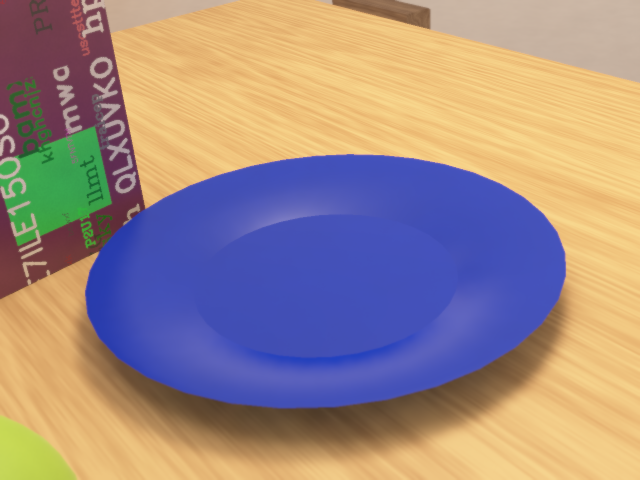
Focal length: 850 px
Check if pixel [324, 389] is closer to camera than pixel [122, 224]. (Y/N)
Y.

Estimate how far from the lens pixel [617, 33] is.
121.1 inches from the camera.

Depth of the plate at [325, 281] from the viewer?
Somewhere near 14.0 inches.

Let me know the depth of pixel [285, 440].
Somewhere near 11.1 inches.

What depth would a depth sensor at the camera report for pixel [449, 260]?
Approximately 14.3 inches.

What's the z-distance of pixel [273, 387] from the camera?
11.2 inches or so.

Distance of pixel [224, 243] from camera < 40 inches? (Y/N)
Y.

